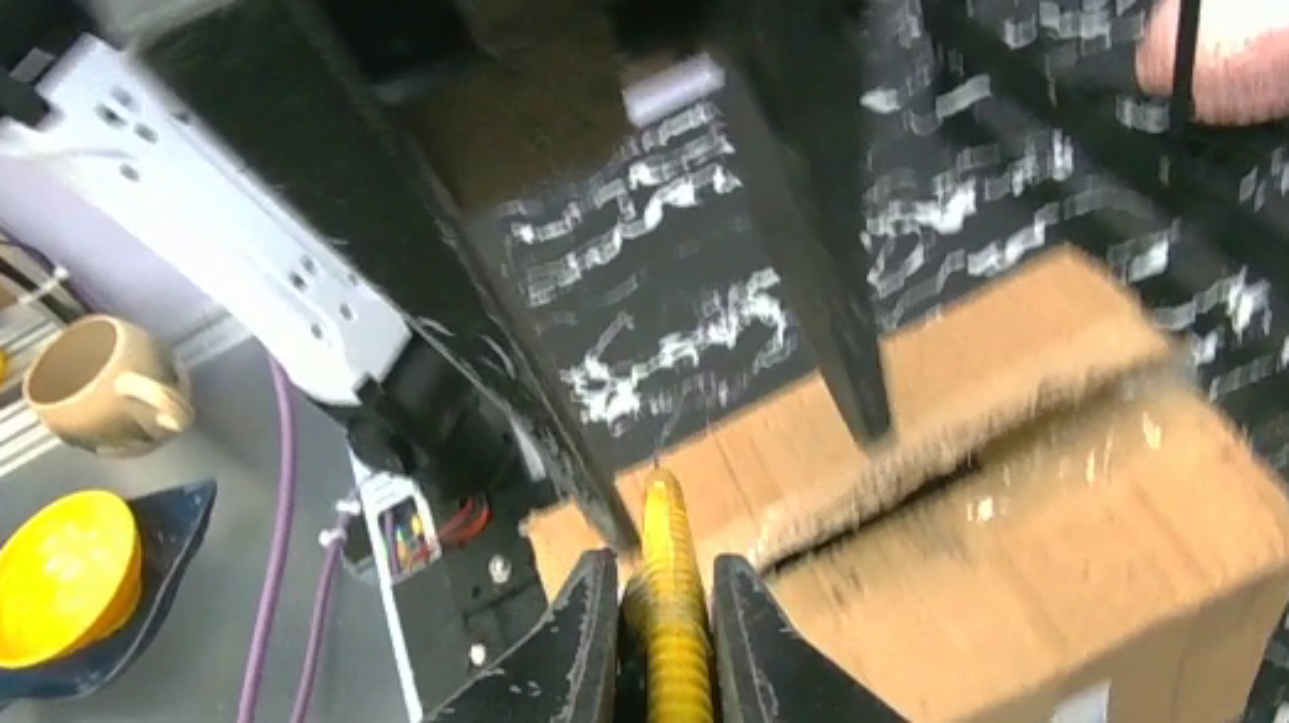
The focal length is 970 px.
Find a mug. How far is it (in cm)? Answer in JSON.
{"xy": [107, 388], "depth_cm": 68.9}
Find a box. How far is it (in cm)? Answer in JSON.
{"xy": [1067, 556], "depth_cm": 32.1}
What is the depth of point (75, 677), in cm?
63.4
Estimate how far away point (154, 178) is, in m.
0.39
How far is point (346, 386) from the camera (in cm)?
51.2
